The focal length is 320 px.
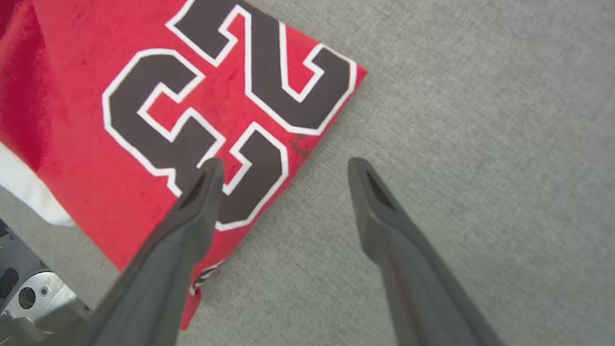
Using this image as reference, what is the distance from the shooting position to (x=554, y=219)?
15.7 cm

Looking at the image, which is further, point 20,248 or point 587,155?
point 20,248

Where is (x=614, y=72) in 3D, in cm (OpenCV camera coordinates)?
(15.3, -5.0, 15.8)

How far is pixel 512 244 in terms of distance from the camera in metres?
0.158

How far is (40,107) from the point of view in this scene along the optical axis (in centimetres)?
14.1

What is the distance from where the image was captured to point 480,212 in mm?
157

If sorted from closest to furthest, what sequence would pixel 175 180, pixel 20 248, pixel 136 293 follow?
pixel 136 293 < pixel 175 180 < pixel 20 248

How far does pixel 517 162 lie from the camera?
15.6 cm

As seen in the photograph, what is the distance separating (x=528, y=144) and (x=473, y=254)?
59mm

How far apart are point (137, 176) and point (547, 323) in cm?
20.4

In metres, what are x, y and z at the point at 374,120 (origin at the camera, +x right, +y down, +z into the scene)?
(0.033, -0.026, 0.156)

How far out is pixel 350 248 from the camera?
16.0 cm

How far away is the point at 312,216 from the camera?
160 millimetres

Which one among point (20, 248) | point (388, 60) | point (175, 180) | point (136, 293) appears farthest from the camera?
point (20, 248)

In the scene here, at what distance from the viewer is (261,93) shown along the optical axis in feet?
0.426

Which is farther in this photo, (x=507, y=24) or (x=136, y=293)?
(x=507, y=24)

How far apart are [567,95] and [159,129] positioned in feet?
0.635

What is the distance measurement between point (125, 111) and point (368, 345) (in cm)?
16.1

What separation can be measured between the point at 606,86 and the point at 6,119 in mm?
295

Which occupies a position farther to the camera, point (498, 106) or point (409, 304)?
point (498, 106)

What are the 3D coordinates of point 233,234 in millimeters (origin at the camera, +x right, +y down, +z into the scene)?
(-32, 26, 133)

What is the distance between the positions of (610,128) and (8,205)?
34.1cm

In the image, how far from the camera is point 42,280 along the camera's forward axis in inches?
15.42
